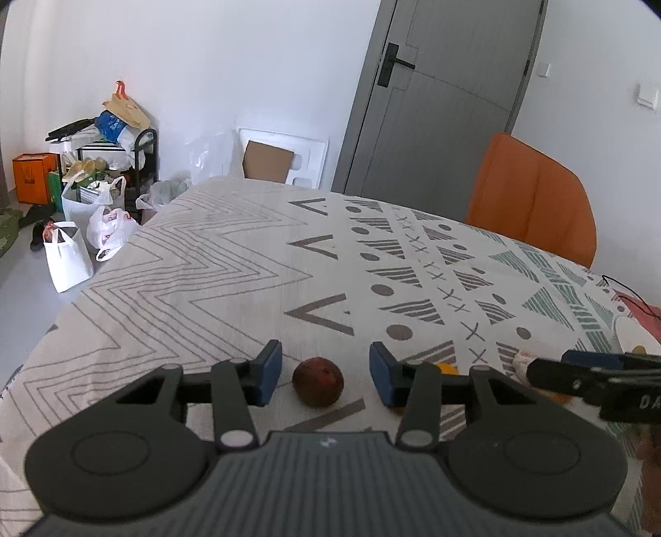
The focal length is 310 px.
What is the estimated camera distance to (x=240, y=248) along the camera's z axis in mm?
241

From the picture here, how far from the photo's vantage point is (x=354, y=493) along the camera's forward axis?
44 mm

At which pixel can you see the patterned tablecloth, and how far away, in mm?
(214, 281), 203 mm

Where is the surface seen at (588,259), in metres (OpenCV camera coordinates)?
(0.708, -0.045, 0.613)

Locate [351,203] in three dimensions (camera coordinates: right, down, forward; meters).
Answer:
(0.028, -0.088, 0.361)

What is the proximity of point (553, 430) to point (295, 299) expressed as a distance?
17.4 centimetres

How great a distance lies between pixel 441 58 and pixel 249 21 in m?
0.94

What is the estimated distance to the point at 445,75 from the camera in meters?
1.20

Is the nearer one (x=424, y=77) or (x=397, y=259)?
(x=397, y=259)

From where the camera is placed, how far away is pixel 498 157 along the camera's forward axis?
0.56 meters

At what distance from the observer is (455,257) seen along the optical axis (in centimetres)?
31.0

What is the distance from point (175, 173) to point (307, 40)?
0.97 meters

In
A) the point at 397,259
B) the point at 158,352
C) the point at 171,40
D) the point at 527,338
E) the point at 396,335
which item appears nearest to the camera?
the point at 158,352

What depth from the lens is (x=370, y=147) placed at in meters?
1.44

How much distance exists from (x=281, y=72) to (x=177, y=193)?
0.77m

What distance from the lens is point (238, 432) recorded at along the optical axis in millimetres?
61

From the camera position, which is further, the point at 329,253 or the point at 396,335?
the point at 329,253

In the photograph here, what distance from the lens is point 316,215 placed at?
1.031 ft
